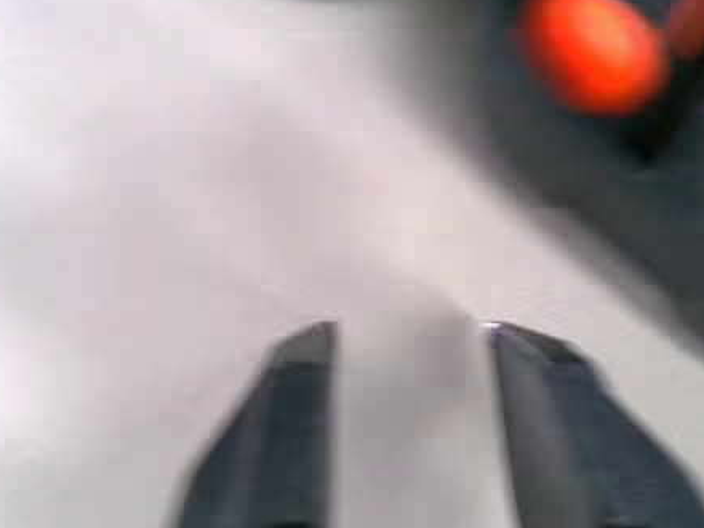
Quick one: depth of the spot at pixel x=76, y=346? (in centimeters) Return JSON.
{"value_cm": 10.3}
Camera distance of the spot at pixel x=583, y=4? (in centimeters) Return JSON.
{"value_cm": 10.9}
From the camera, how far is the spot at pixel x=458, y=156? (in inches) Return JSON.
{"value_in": 4.8}
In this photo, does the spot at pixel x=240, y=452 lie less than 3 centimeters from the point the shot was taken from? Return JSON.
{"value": false}
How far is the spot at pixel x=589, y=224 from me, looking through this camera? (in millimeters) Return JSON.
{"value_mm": 122}
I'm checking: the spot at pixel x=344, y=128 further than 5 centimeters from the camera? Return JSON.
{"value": true}
